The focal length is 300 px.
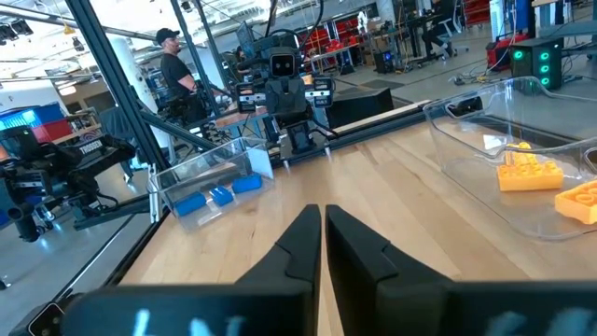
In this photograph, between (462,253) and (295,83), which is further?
(295,83)

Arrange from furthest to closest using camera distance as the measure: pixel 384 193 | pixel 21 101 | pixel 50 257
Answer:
pixel 21 101, pixel 50 257, pixel 384 193

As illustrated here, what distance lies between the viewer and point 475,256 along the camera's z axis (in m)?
0.313

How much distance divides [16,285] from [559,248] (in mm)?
3645

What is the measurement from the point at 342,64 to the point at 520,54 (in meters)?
2.909

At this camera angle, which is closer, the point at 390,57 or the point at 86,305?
the point at 86,305

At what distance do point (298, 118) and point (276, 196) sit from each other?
0.749 ft

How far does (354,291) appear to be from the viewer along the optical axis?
0.076 metres

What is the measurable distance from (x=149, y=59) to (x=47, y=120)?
61.68 inches

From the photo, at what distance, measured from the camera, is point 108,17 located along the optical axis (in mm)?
4156

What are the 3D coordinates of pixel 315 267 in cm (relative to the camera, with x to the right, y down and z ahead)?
(0.4, 2.3, 6.8)

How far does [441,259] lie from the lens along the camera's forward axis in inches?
12.65

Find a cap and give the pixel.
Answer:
[166, 35]

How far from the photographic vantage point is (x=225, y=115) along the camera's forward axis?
6.903ft

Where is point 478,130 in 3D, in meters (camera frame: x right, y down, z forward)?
(0.362, -0.071, 0.596)

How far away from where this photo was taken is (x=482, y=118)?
621mm

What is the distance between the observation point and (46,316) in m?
0.376

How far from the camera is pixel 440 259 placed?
0.322 m
